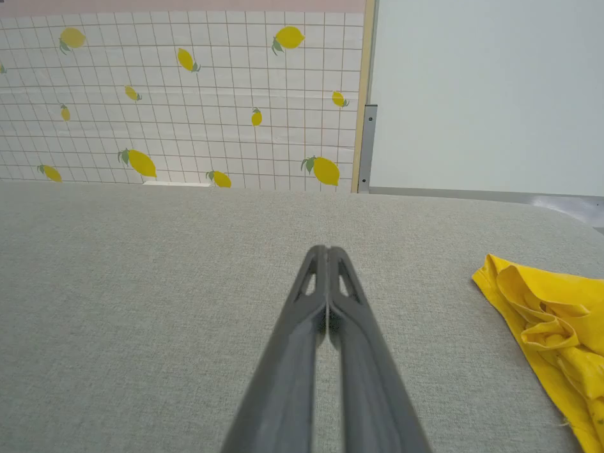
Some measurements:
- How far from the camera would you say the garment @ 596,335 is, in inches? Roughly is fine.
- 8 inches
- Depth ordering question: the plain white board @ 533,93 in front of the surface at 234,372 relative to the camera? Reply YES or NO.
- NO
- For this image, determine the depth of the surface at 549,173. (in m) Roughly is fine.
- 1.06 metres
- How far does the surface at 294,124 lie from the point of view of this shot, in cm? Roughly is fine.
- 91 centimetres
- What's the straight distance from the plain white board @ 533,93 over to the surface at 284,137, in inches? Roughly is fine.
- 31 inches
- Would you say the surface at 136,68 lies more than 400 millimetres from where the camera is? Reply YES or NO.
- YES
